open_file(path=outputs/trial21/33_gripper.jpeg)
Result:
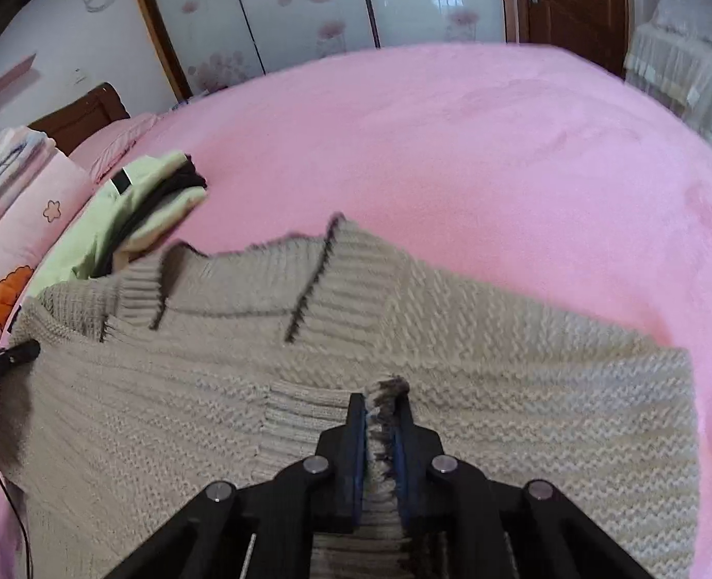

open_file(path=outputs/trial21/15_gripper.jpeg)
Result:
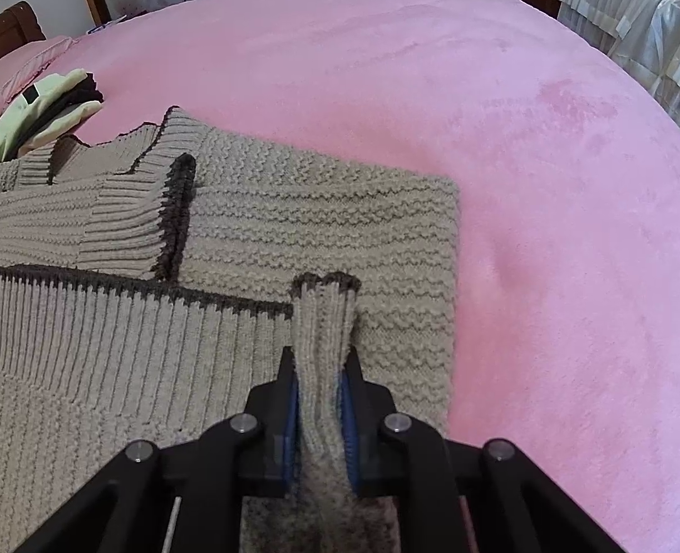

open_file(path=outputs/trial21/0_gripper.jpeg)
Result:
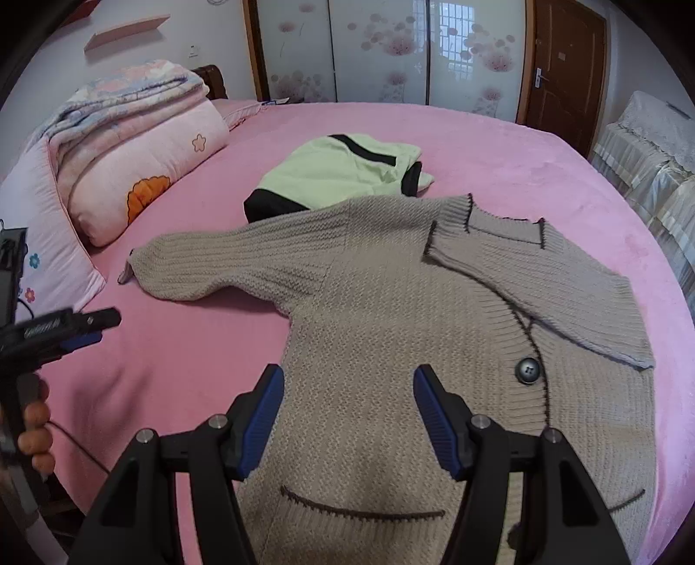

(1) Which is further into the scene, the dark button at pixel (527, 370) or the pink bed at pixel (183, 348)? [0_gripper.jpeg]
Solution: pink bed
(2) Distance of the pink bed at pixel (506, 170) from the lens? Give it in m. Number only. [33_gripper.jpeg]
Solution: 0.229
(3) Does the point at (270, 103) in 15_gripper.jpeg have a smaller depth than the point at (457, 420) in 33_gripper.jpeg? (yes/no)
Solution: No.
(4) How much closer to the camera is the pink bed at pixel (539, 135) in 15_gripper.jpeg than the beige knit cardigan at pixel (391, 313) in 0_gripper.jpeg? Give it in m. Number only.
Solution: 0.071
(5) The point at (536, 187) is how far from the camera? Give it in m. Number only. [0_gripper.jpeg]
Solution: 0.484
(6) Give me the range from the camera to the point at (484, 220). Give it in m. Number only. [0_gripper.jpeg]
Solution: 0.376
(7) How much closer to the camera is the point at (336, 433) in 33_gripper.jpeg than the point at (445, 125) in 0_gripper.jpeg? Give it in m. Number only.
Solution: 0.705
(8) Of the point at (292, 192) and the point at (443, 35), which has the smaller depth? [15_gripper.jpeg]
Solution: point at (292, 192)
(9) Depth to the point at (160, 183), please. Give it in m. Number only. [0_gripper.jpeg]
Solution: 0.541
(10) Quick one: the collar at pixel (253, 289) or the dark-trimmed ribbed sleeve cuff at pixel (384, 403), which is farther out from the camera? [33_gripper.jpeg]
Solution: collar
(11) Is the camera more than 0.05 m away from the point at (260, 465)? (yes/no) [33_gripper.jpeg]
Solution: Yes.
